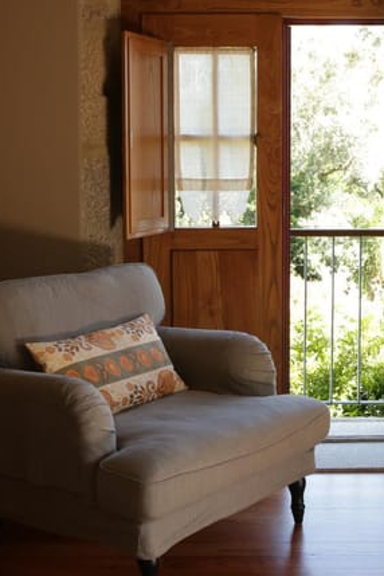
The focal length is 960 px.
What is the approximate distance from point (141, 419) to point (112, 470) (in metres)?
0.39

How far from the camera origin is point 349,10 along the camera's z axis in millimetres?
4301

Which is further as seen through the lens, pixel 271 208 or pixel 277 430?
pixel 271 208

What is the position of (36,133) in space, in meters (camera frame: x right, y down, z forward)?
(-0.65, -0.65, 3.99)

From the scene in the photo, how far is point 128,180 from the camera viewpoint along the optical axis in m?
3.91

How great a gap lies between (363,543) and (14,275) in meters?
1.78

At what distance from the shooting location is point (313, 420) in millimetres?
3399

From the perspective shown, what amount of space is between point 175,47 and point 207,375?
1548 millimetres

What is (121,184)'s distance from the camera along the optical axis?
4.20 metres

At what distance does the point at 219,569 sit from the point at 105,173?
1.72 meters

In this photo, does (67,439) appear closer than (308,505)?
Yes

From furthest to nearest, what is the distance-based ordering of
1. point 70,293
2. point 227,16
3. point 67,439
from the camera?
point 227,16, point 70,293, point 67,439

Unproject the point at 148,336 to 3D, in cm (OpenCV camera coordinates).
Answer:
(-16, 18, 354)

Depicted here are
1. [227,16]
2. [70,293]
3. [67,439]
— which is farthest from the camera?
[227,16]

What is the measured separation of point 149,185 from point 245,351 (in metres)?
0.95

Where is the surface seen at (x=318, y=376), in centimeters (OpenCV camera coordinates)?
(73, 51, 554)

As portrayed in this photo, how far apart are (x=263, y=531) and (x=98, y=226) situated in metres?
1.44

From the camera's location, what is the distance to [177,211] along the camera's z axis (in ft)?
14.4

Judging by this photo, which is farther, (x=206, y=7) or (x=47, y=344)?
(x=206, y=7)

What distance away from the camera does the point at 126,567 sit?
320 centimetres

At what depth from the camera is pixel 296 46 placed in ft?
18.9

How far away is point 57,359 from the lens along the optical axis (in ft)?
10.6

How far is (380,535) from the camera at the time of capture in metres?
3.42
